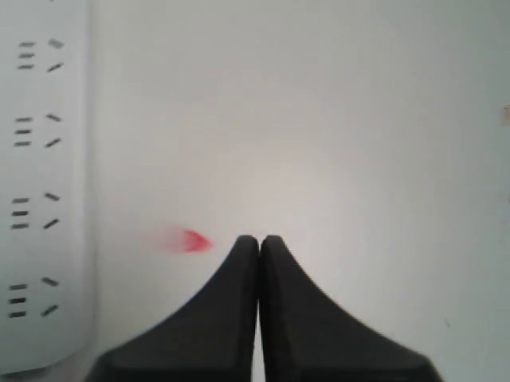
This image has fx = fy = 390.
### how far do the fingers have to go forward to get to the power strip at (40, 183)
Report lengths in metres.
0.092 metres

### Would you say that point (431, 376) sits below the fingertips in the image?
Yes

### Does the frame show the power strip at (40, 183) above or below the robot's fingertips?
Above

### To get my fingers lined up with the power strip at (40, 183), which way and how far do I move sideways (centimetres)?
Left: 11.2 centimetres

